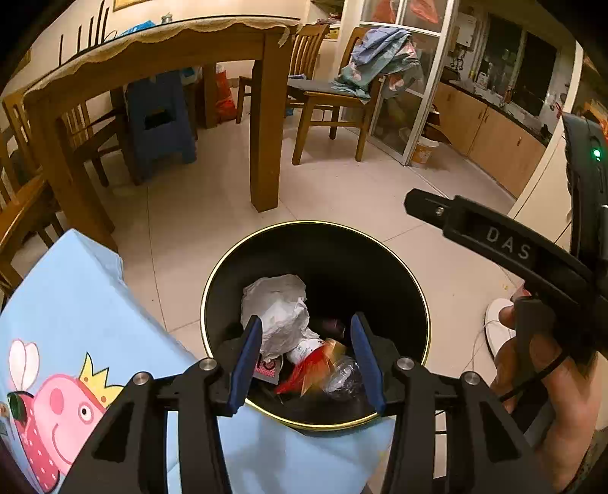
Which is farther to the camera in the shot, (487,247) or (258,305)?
(258,305)

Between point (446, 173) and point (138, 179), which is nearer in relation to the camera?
point (138, 179)

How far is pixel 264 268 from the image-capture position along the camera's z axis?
1.052ft

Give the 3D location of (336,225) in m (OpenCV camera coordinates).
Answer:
(0.041, -0.047, 0.299)

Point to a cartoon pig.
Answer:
(63,412)

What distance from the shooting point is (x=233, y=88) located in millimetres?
1584

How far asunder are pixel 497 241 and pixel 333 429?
0.172 metres

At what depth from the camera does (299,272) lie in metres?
0.359

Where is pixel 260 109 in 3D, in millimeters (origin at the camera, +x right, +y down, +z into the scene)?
(-140, -473, 603)

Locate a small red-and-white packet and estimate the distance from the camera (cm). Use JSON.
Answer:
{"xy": [267, 368], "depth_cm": 32.2}

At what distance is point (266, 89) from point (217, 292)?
0.637 metres

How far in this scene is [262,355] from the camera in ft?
1.036

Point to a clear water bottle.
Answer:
[342,376]

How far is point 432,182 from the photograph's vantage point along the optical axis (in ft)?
4.490

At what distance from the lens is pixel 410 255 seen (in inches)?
35.47

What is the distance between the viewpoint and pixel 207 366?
0.072m

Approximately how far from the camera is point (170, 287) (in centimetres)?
68.6

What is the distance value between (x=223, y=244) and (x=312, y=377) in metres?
0.648

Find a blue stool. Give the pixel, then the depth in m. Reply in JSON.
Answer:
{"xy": [159, 121], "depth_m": 0.910}

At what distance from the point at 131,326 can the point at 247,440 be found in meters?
0.132

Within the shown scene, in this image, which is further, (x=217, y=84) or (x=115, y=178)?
(x=217, y=84)

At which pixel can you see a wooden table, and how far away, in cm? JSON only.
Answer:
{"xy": [265, 113], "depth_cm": 62.1}

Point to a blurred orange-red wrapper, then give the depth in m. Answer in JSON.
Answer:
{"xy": [311, 366], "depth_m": 0.311}
